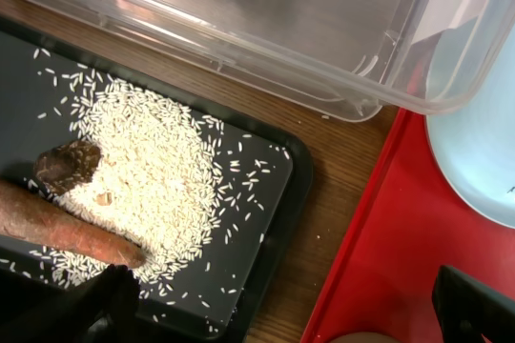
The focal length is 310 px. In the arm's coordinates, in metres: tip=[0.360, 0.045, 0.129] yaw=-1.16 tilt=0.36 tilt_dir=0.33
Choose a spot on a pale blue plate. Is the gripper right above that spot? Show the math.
Pale blue plate: at (510, 144)
Spot straight below the gripper: (279, 200)
Error right in the image ≈ 0.171 m
Error up in the image ≈ 0.043 m
Image right, in the arm's axes = (cos(yaw), sin(yaw)) = (cos(-1.16), sin(-1.16)) = (0.399, -0.917)
Image up, in the arm's axes = (-sin(yaw), cos(yaw)) = (0.917, 0.399)
Move = error right · image right + error up · image up = 0.171 · (0.399, -0.917) + 0.043 · (0.917, 0.399) = (0.108, -0.140) m
Goal = tip + move = (0.360, 0.045) + (0.108, -0.140) = (0.468, -0.095) m
Distance to move = √(0.108² + (-0.140)²) = 0.177 m
Lined up (within 0.02 m)? 0.177 ≥ 0.02, so no
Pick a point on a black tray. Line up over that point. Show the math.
Black tray: at (28, 134)
Spot straight below the gripper: (279, 200)
Error right in the image ≈ -0.175 m
Error up in the image ≈ 0.047 m
Image right, in the arm's axes = (cos(yaw), sin(yaw)) = (cos(-1.16), sin(-1.16)) = (0.399, -0.917)
Image up, in the arm's axes = (-sin(yaw), cos(yaw)) = (0.917, 0.399)
Move = error right · image right + error up · image up = -0.175 · (0.399, -0.917) + 0.047 · (0.917, 0.399) = (-0.027, 0.179) m
Goal = tip + move = (0.360, 0.045) + (-0.027, 0.179) = (0.333, 0.224) m
Distance to move = √((-0.027)² + 0.179²) = 0.181 m
Already lined up (within 0.02 m)? 0.181 ≥ 0.02, so no
